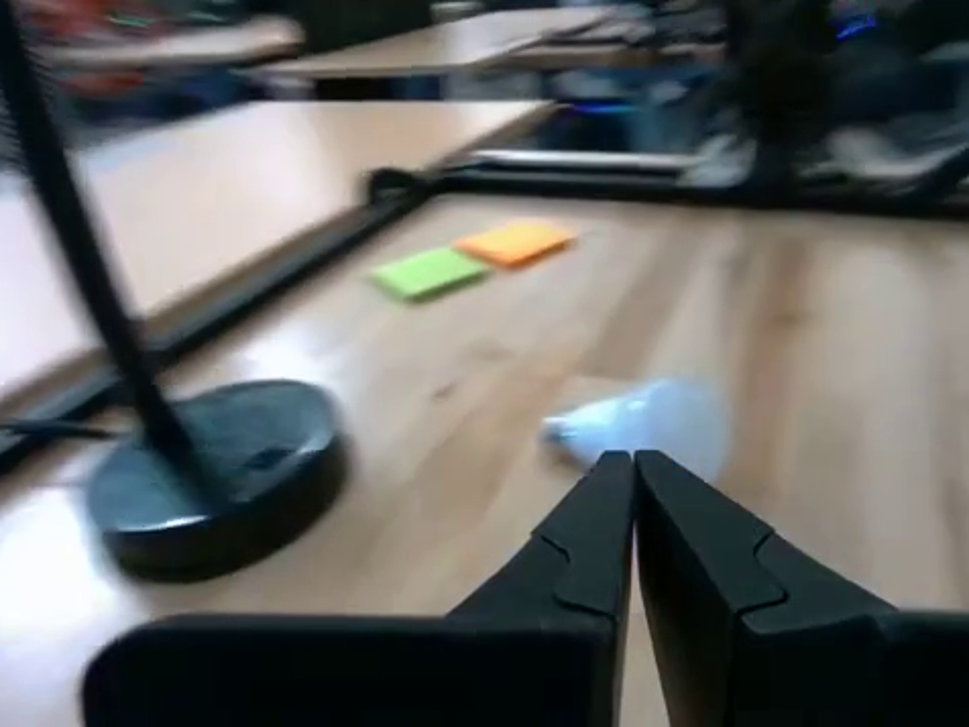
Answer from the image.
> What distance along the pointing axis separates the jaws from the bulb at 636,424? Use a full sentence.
For the fingertips to be even with the bulb at 636,424, the arm must advance 0.23 m.
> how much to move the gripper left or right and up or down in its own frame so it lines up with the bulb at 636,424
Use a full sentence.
To line the gripper up with the bulb at 636,424 in its own frame, it should move 0.02 m right and 0.10 m down.
